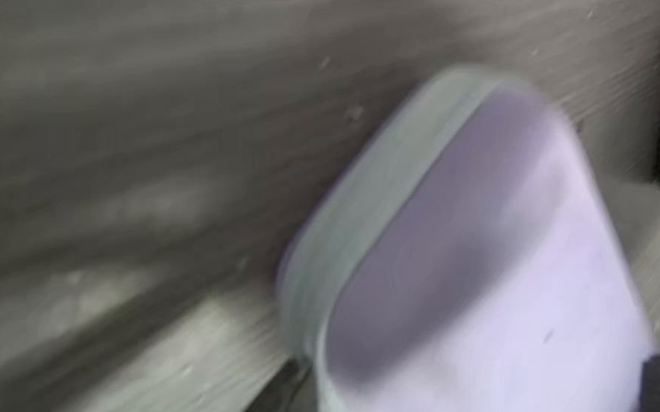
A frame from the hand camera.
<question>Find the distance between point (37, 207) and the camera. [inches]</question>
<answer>approx. 3.7 inches</answer>
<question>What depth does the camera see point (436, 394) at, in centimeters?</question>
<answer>approx. 11.8 centimeters</answer>
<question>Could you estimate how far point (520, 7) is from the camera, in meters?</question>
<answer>approx. 0.144 meters</answer>
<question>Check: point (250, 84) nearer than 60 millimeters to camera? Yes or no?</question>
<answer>no</answer>
